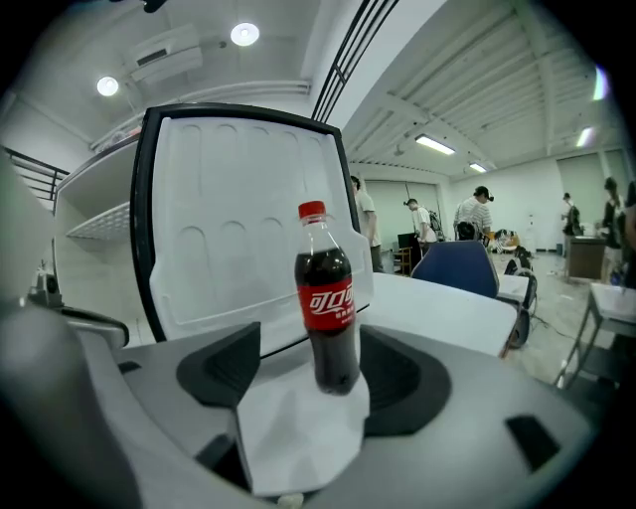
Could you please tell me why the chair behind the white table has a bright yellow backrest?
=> The chair's backrest is actually dark blue, not yellow.
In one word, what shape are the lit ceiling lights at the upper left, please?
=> Round
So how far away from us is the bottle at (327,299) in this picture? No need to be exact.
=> About 138 mm.
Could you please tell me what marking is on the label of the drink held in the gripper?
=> White Chinese characters on red
